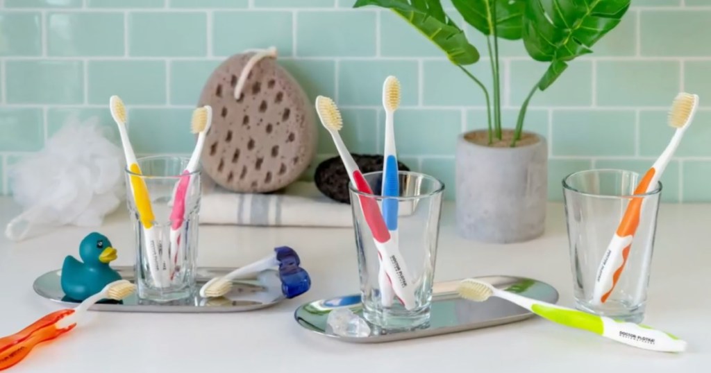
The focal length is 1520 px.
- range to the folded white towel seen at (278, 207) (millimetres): 1506
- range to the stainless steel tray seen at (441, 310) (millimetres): 1240
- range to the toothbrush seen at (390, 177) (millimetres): 1208
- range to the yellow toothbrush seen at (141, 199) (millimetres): 1261
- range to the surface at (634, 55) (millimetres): 1568
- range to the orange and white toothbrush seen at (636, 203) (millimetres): 1202
